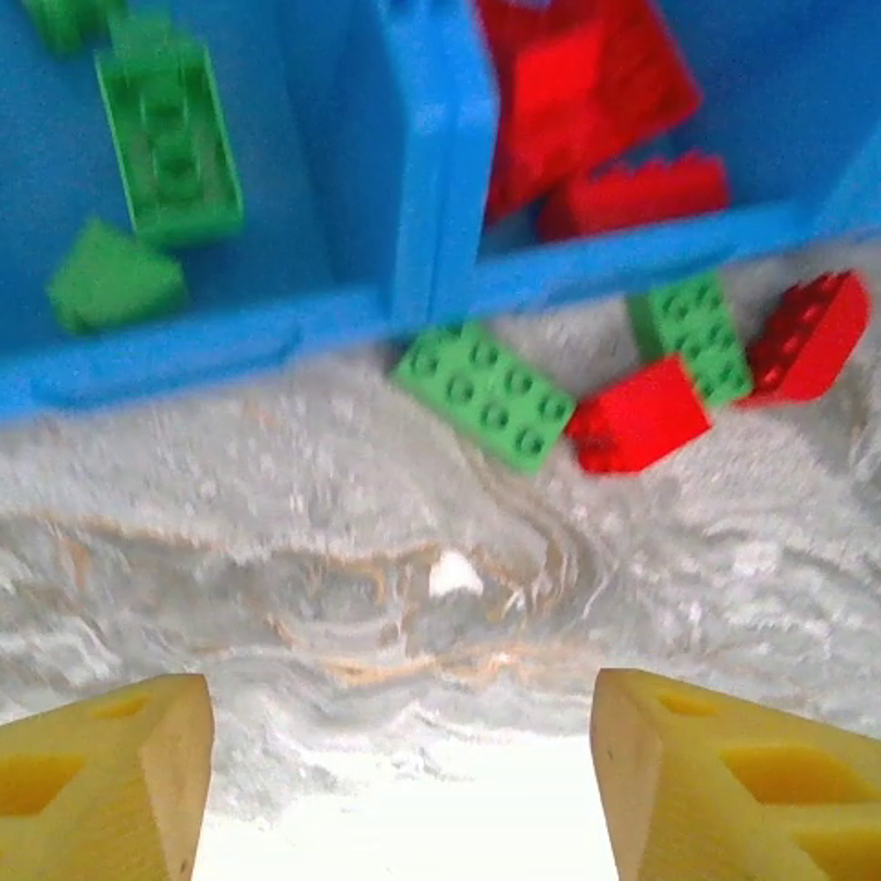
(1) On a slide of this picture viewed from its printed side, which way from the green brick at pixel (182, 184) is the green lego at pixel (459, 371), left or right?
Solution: right
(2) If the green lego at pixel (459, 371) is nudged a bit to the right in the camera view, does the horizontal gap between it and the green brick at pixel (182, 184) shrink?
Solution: no
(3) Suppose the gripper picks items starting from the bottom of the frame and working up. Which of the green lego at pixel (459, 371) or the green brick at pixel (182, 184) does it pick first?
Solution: the green lego
